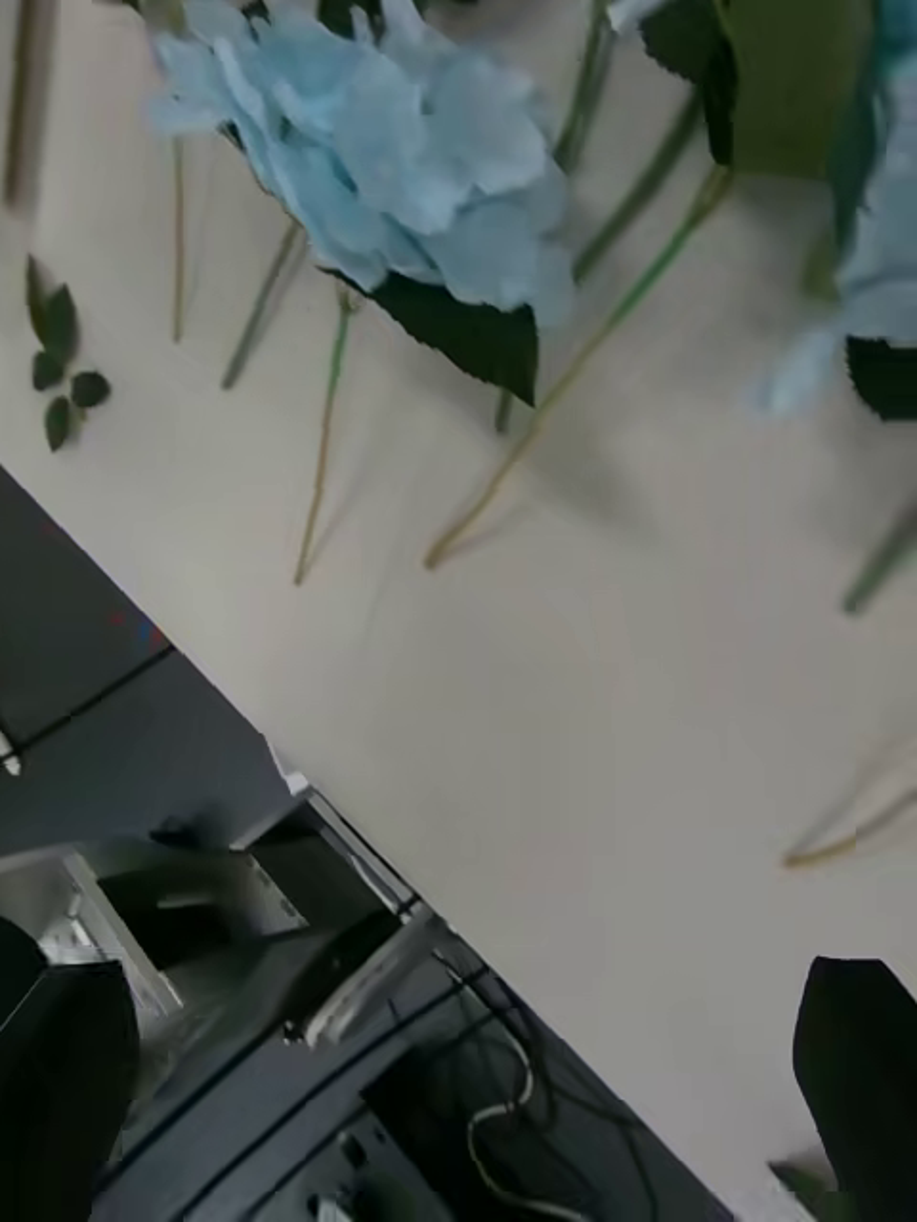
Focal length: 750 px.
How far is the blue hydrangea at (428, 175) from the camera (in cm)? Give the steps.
Actual size ≈ 16.7 cm
Opposite edges: (186, 11), (570, 271)
Apparent size = √((570 - 186)² + (271 - 11)²) = 464 px
Depth = focal length · actual size / apparent size = 750 · 16.7 / 464 = 27.0 cm
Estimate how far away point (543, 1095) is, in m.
1.40
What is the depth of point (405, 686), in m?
0.41
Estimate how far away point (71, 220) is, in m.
0.55
